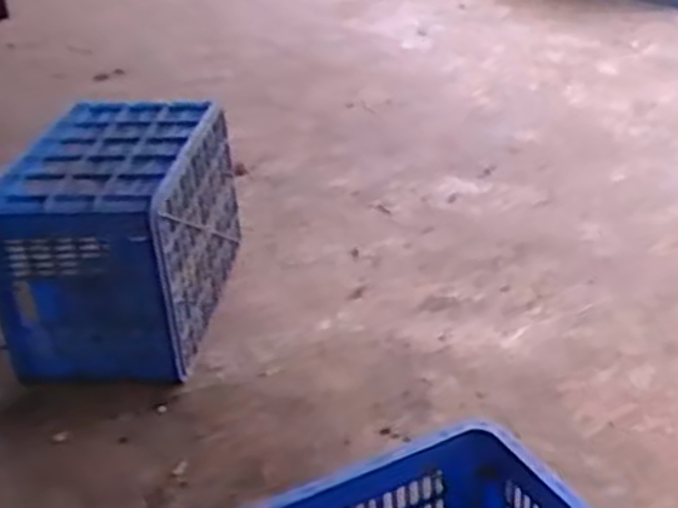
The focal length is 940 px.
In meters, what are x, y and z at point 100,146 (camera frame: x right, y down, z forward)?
(-0.452, -0.205, 1.810)

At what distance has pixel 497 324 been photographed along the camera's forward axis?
5.758ft

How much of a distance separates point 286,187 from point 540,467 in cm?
150.1

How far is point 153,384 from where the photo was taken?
1709mm

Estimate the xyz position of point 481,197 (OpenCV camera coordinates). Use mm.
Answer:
(338, -133, 2225)

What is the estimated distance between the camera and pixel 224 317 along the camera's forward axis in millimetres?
1890

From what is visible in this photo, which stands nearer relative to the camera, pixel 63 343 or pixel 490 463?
pixel 490 463

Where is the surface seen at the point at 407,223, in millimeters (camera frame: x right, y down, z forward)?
(157, -70, 2152)

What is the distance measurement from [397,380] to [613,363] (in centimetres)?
37.7

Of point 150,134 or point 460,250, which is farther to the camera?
point 460,250

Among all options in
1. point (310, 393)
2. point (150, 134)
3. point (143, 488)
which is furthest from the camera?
point (150, 134)

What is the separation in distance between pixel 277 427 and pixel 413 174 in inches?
41.90

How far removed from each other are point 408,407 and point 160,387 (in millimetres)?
455

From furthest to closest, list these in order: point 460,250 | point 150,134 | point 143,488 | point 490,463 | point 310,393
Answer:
point 460,250 > point 150,134 > point 310,393 > point 143,488 > point 490,463

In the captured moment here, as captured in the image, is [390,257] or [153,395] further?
[390,257]

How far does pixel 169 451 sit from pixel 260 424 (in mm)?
151

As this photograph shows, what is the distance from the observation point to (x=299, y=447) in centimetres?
146.2

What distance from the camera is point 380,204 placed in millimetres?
2288

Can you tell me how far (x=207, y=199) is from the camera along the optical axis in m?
1.863

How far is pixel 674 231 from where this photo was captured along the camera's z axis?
2051 millimetres

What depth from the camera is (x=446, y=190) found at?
2.338 meters

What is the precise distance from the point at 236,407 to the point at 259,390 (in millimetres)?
52

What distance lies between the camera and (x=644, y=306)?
5.825ft
